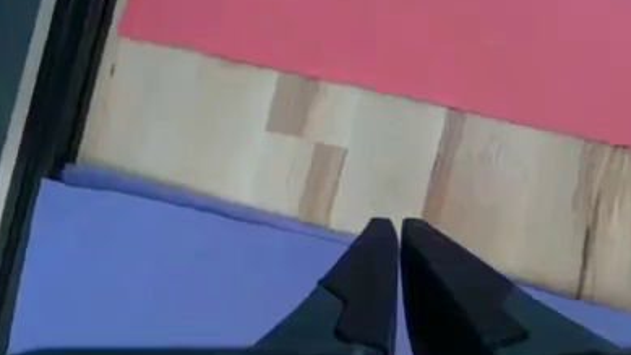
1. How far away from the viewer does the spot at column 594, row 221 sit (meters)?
0.243
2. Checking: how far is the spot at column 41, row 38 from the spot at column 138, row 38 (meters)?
0.050
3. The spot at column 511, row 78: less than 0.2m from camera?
nope
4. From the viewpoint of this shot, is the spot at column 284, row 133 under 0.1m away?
nope
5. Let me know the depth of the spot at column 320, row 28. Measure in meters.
0.268
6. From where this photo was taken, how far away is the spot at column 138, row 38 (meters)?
0.286
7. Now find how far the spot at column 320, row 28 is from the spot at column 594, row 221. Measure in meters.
0.165
